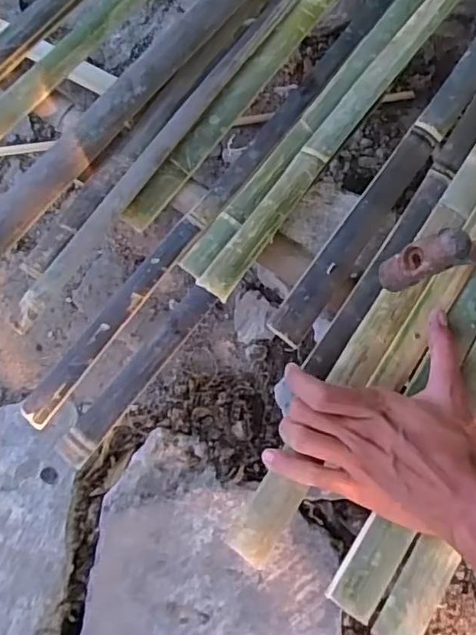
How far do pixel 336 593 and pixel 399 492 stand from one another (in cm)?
8.8

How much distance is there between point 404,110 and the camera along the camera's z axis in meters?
0.59

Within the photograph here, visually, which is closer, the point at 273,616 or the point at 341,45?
the point at 273,616

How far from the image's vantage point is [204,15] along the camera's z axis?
52.5cm

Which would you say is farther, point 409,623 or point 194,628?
point 194,628

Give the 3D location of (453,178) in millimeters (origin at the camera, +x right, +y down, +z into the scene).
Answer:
(199, -128, 494)

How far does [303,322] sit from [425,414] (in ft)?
0.38

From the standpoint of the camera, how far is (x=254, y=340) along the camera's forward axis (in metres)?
0.55

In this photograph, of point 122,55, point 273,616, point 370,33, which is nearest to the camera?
point 273,616

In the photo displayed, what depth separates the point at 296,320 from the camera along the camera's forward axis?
468mm

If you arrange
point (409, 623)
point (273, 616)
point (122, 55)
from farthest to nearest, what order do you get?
point (122, 55), point (273, 616), point (409, 623)

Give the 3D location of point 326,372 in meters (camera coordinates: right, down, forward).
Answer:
(0.073, 0.042, 0.470)

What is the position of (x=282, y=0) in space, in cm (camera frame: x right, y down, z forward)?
(4.5, -33.1, 54.6)

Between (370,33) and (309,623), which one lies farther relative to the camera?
(370,33)

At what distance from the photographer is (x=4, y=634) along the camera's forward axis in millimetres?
507

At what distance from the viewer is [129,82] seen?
511 millimetres

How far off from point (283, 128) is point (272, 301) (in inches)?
6.66

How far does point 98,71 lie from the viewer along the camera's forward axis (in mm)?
618

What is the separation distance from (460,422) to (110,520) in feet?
0.96

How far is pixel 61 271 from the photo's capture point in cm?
48.9

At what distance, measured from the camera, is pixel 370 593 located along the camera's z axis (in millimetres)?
448

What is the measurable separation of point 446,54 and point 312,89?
0.20 meters

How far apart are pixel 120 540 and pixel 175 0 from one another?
57.6 centimetres
